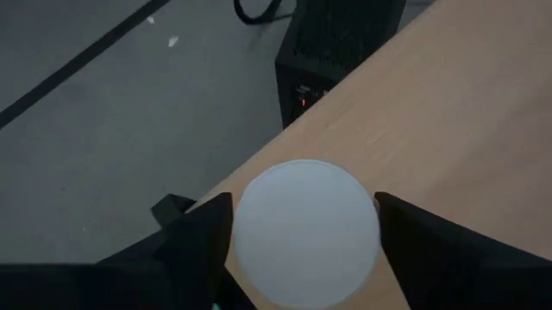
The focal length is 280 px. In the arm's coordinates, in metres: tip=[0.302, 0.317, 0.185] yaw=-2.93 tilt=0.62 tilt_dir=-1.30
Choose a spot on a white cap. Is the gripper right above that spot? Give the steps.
White cap: at (306, 228)
Going straight down, the gripper lands at: (304, 206)
Error right in the picture ≈ -0.001 m
Error up in the picture ≈ -0.009 m
Picture right, in the arm's axes = (cos(yaw), sin(yaw)) = (cos(-2.93), sin(-2.93)) = (-0.978, -0.210)
Picture up, in the arm's axes = (-sin(yaw), cos(yaw)) = (0.210, -0.978)
Move = error right × picture right + error up × picture up = -0.001 × (-0.978, -0.210) + (-0.009) × (0.210, -0.978) = (-0.001, 0.009) m
New position = tip + move = (0.302, 0.317) + (-0.001, 0.009) = (0.301, 0.326) m
Length of the move = √((-0.001)² + 0.009²) = 0.009 m
Lined up (within 0.02 m)? 0.009 < 0.02, so yes
